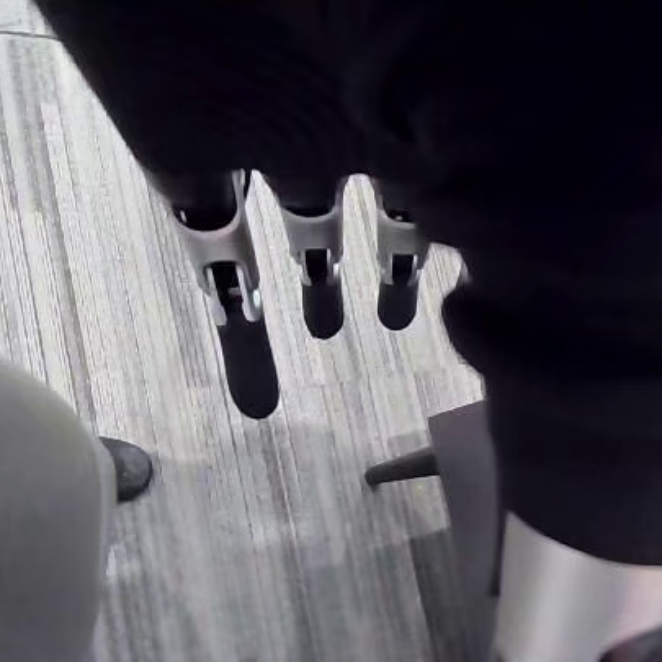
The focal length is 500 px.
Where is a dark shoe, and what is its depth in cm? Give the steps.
Position in the image: (134, 468)
Endpoints: (123, 442), (139, 494)
Apparent span = √((139 - 123)² + (494 - 442)²) = 54 px
Physical span ≈ 5.7 cm
Depth = focal length × physical span / apparent span = 500 × 5.7 / 54 = 52.8 cm
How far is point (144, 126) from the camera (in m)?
0.079
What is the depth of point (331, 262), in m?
0.158
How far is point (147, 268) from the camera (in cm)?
57.9
